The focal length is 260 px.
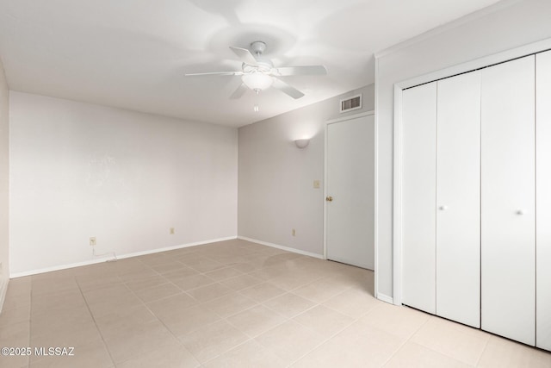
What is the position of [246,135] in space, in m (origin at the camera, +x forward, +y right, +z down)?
(5.66, -0.63, -1.05)

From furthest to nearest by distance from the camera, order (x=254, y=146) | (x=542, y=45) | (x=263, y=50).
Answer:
(x=254, y=146)
(x=263, y=50)
(x=542, y=45)

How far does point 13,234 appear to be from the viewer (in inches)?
136

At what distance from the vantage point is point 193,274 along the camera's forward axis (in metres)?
3.46

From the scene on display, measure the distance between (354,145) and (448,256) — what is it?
6.44ft

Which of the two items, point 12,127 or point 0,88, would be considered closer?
point 0,88

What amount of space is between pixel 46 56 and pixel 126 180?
2.18 meters

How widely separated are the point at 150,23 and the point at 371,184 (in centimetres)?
306

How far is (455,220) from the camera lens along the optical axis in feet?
7.23

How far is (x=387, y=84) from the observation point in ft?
8.54

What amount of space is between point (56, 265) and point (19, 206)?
943mm

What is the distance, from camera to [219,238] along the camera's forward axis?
18.3 feet

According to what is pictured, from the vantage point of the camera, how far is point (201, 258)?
4.25m

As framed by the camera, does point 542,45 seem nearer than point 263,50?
Yes

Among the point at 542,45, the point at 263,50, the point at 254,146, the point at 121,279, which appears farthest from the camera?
the point at 254,146

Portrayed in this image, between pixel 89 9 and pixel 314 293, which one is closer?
pixel 89 9

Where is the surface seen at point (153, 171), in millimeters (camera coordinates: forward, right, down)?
(4699, -2204, -234)

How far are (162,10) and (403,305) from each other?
3299 millimetres

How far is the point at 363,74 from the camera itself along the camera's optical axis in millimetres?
3160

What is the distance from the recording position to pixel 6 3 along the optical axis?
185cm

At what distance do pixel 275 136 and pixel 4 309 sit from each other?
13.7 feet

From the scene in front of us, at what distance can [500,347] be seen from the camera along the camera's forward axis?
1.87 metres

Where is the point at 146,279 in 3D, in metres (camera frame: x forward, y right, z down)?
(3.29, -1.63, 1.21)
